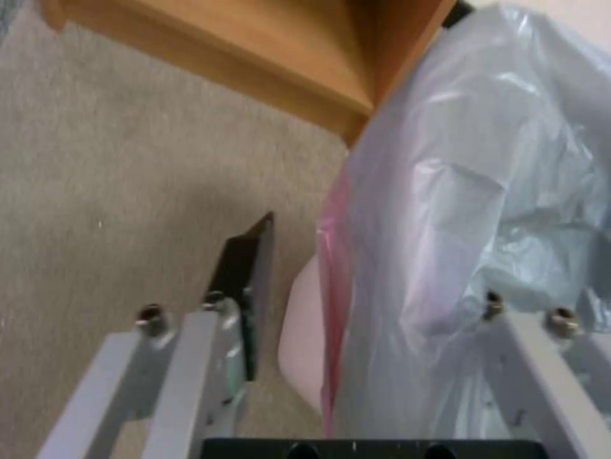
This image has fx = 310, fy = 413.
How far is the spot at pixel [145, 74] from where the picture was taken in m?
0.363 m
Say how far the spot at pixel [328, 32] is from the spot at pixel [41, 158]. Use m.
0.332 m
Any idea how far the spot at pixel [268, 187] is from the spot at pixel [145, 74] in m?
0.174 m
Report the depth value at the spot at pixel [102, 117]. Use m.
0.332 m
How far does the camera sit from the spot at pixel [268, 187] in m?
0.374 m
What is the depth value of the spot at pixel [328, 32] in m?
0.398 m
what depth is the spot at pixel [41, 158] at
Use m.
0.301 m
